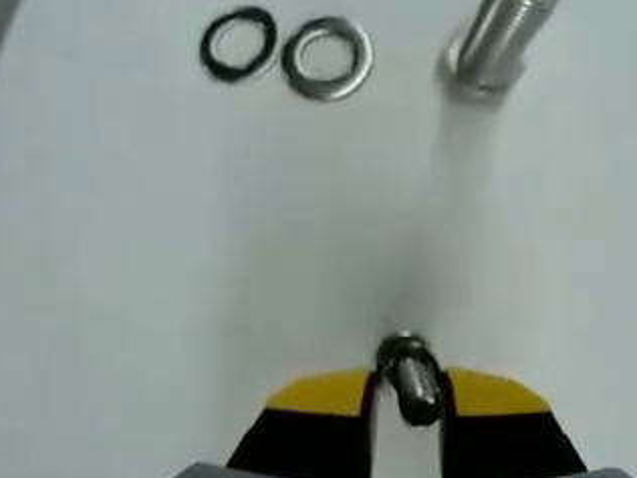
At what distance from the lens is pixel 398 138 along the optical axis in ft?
0.492

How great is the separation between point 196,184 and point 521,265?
12.5 centimetres

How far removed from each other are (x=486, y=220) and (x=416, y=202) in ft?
0.087

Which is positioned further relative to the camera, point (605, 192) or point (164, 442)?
point (164, 442)

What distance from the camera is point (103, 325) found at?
16.4cm

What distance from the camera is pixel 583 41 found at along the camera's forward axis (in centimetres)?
14.1

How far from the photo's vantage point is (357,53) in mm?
153

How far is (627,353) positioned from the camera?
135 millimetres

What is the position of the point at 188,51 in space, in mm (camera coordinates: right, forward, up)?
(-58, 163, 77)

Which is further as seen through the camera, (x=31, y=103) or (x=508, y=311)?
(x=31, y=103)

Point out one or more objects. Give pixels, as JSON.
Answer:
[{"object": "small bolt", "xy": [410, 376]}]

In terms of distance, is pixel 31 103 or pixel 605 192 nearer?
pixel 605 192

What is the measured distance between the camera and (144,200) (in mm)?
163

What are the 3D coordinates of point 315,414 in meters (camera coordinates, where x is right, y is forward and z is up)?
(-0.002, 0.088, -0.038)

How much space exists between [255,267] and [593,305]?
0.129 m

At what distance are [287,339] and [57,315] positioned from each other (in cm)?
11.0

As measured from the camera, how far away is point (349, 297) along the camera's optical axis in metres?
0.150

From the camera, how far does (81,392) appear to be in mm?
165
